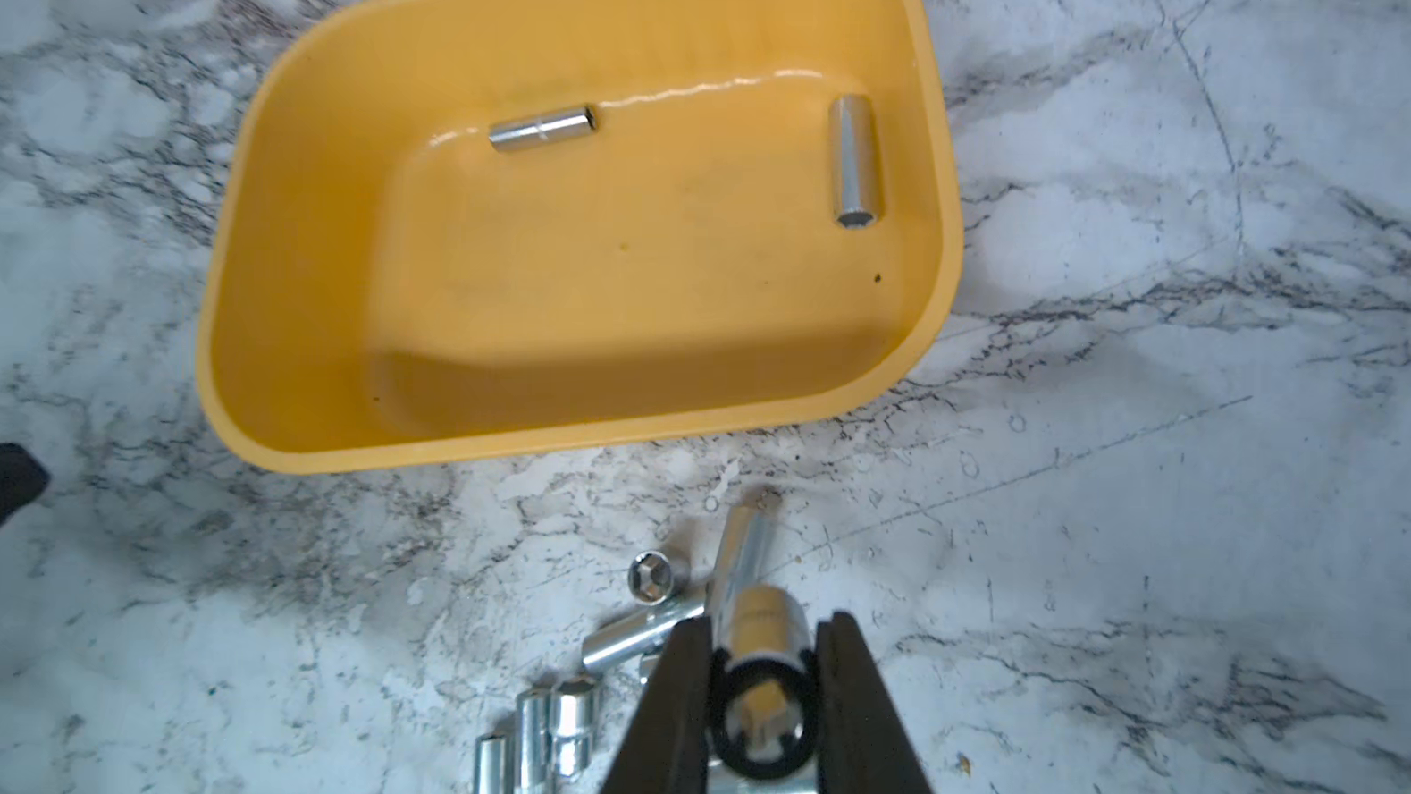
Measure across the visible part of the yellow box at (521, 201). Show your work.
Physical size ~ 24.2 cm
Opposite edges: (216, 239), (950, 148)
Size in pixels = sqrt((950 - 216)**2 + (239 - 148)**2) = 740 px
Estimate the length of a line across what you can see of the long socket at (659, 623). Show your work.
Physical size ~ 4.6 cm
Opposite edges: (582, 660), (707, 601)
Size in pixels = sqrt((707 - 582)**2 + (660 - 601)**2) = 138 px
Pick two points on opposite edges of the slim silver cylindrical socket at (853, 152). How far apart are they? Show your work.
Physical size ~ 5.0 cm
Opposite edges: (849, 95), (860, 228)
Size in pixels = sqrt((860 - 849)**2 + (228 - 95)**2) = 133 px
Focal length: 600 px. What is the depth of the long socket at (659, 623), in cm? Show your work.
Distance from the camera = focal length * physical size / size in pixels = 600 * 4.6 / 138 = 20.0 cm
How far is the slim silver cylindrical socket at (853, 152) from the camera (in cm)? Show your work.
Distance from the camera = focal length * physical size / size in pixels = 600 * 5.0 / 133 = 22.6 cm
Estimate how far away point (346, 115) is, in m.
0.245
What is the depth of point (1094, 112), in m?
0.239
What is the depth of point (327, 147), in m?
0.242
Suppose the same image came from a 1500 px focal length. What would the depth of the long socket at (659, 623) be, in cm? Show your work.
Distance from the camera = focal length * physical size / size in pixels = 1500 * 4.6 / 138 = 50.0 cm
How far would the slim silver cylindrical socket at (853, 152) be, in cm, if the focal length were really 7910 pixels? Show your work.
Distance from the camera = focal length * physical size / size in pixels = 7910 * 5.0 / 133 = 297.4 cm
